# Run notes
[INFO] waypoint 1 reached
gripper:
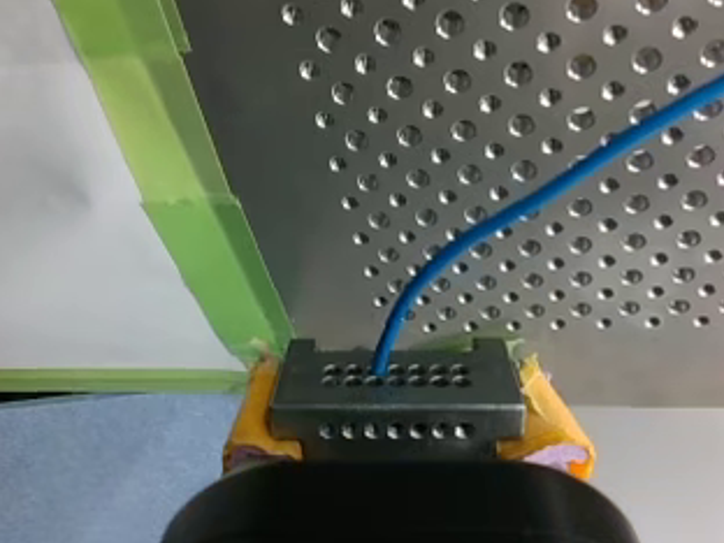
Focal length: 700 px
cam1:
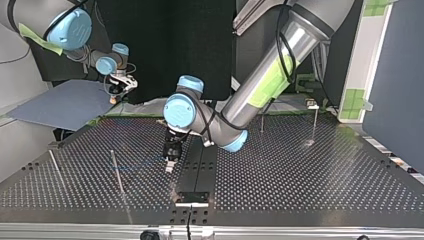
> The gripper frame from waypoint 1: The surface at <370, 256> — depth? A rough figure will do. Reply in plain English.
312 mm or so.
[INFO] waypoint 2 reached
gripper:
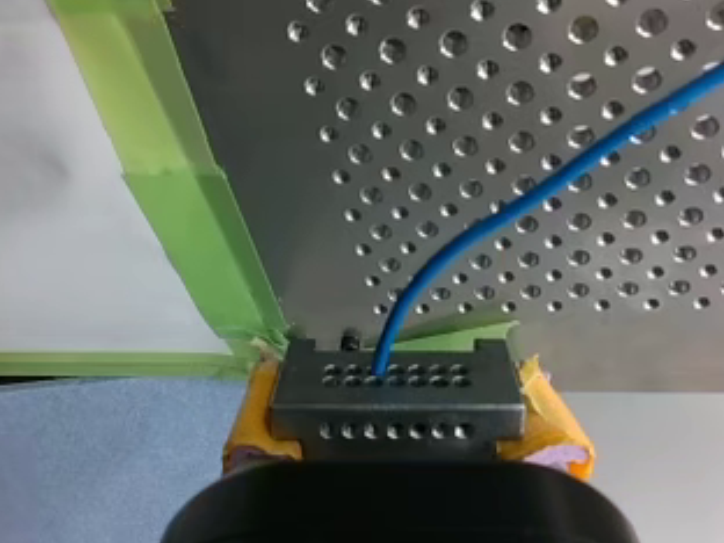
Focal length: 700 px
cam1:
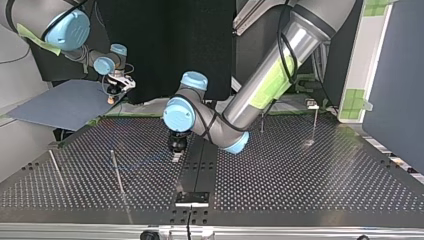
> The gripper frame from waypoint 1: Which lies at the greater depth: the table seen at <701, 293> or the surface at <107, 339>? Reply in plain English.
The surface at <107, 339> is more distant.
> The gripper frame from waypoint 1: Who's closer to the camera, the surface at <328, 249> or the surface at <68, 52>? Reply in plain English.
The surface at <68, 52> is in front.
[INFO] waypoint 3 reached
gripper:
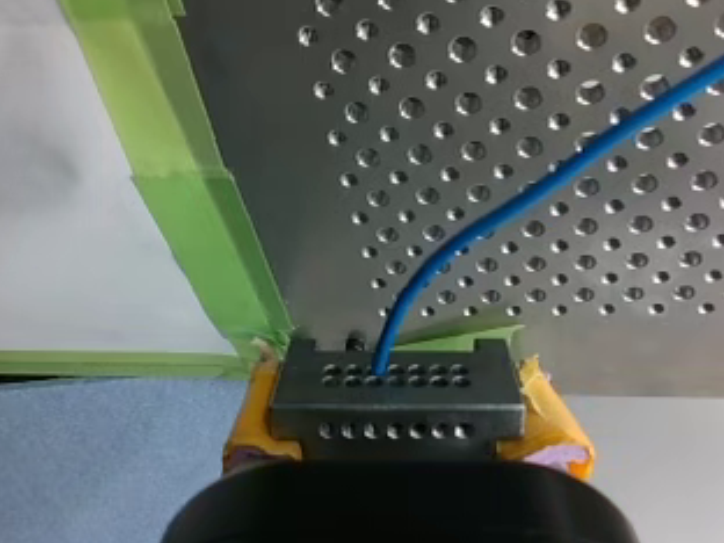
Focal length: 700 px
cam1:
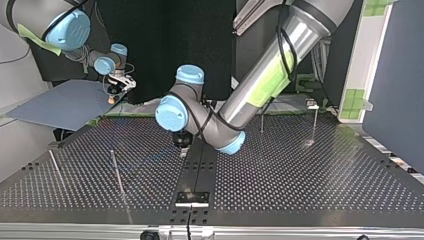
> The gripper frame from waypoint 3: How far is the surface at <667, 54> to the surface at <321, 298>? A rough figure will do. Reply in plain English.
approx 185 mm
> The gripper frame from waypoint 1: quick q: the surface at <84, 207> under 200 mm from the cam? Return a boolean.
false
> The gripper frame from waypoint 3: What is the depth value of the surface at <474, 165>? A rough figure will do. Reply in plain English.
Depth: 266 mm.
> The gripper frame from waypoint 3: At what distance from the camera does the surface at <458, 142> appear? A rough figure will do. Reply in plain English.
I'd say 259 mm.
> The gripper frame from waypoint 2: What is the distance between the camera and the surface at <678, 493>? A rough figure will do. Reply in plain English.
421 mm, roughly.
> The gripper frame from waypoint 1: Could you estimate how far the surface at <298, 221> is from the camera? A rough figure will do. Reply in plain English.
It's 304 mm away.
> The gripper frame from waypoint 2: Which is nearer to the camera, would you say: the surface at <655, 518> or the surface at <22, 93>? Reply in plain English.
The surface at <22, 93> is closer.
